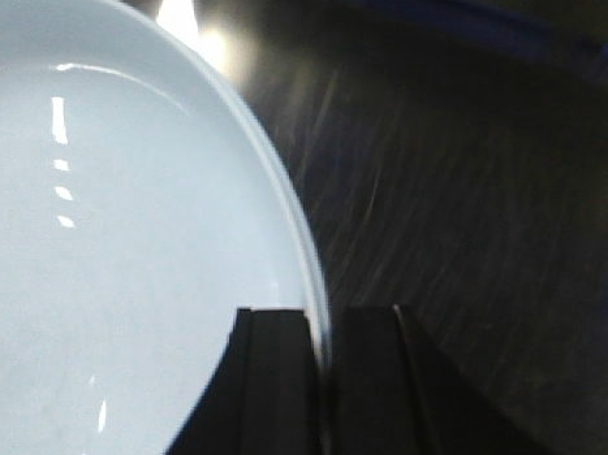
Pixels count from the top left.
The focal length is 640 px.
whether the spot at pixel [145, 0] is farther from the viewer than the spot at pixel [96, 206] -> Yes
Tell me: the spot at pixel [223, 157] or the spot at pixel [193, 453], which is nearer the camera? -> That would be the spot at pixel [193, 453].
Quick one: depth of the spot at pixel [104, 165]? -> 166 millimetres.
How far into the scene is the spot at pixel [586, 286], counting from the camera? -> Roughly 298 millimetres from the viewpoint.
Estimate the camera's range to the spot at pixel [550, 320]. -> 291 millimetres from the camera.
Measure the spot at pixel [193, 453] to the spot at pixel [96, 206], straight line. -> roughly 101 millimetres
